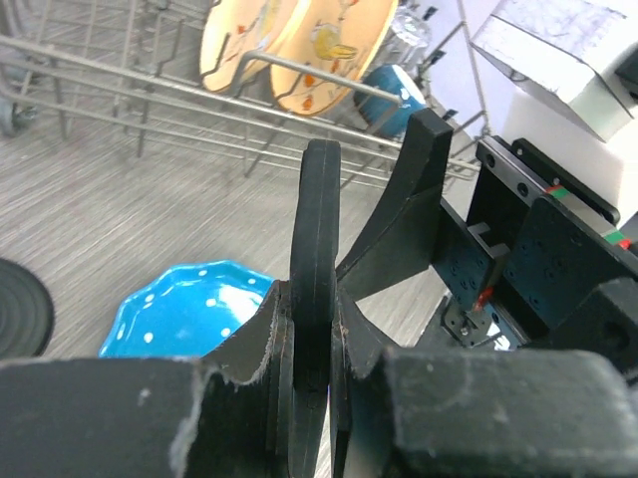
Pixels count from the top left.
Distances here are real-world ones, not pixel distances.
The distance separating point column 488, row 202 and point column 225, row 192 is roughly 0.329 m.
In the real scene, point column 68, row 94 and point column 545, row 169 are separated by 0.449 m, point to point.
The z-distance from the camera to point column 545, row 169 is 0.143 m.
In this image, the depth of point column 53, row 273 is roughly 0.342 m.
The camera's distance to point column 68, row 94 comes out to 0.402 m.
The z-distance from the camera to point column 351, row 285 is 0.211 m.
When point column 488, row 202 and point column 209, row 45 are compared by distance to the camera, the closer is point column 488, row 202.
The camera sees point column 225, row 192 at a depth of 0.447 m.
